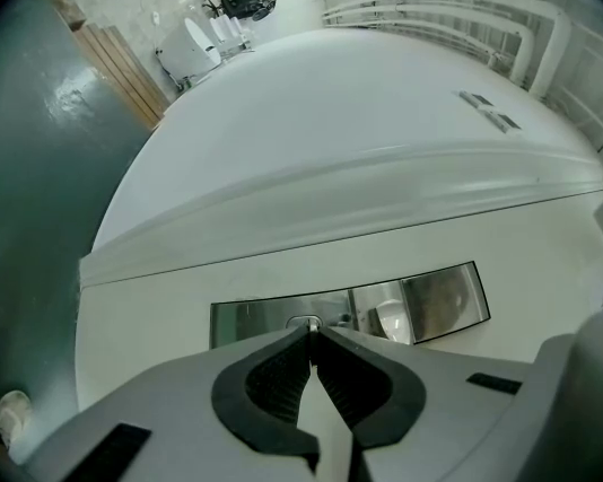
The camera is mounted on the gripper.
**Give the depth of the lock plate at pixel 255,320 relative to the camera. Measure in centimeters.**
Around 17.9 centimeters

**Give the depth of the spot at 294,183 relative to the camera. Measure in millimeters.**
Around 223 millimeters

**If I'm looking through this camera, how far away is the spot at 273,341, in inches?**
Around 3.2 inches

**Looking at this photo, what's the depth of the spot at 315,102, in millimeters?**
Around 240 millimeters

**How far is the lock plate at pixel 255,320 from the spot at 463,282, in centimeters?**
Around 23.1 centimeters

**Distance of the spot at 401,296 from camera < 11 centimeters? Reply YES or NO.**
NO

